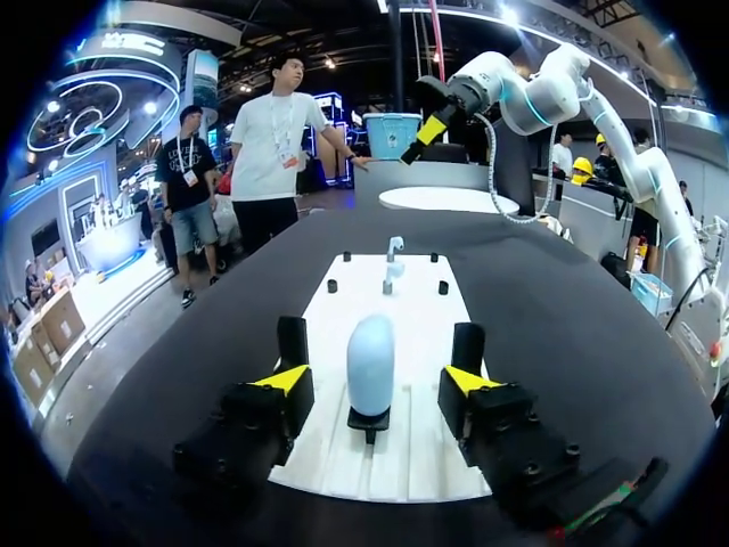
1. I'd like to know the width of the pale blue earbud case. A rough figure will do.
Around 21 millimeters, I'd say.
